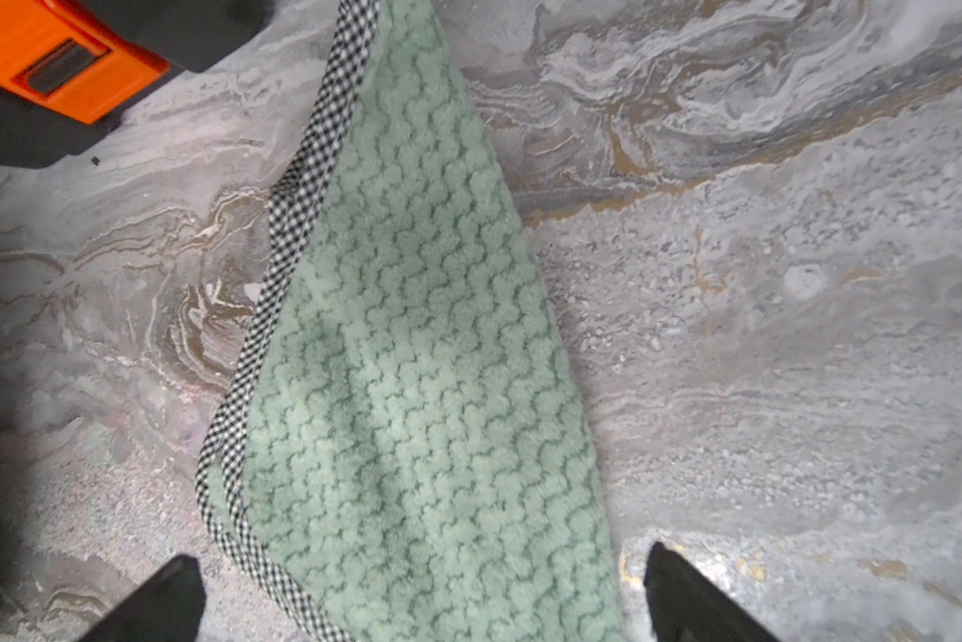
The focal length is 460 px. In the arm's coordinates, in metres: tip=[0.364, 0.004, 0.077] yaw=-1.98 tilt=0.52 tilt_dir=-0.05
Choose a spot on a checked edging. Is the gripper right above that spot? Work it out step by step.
Checked edging: at (263, 324)
Going straight down, the gripper lands at: (467, 488)
Offset right in the picture ≈ -0.071 m
Offset up in the picture ≈ 0.051 m
Picture right, in the arm's axes = (cos(yaw), sin(yaw)) = (cos(-1.98), sin(-1.98)) = (-0.398, -0.917)
Picture up, in the arm's axes = (-sin(yaw), cos(yaw)) = (0.917, -0.398)
Move = offset right × picture right + offset up × picture up = -0.071 × (-0.398, -0.917) + 0.051 × (0.917, -0.398) = (0.075, 0.045) m
Target = tip + move = (0.364, 0.004) + (0.075, 0.045) = (0.439, 0.049) m
Length of the move = √(0.075² + 0.045²) = 0.087 m
Lined up (within 0.02 m)? 0.087 ≥ 0.02, so no
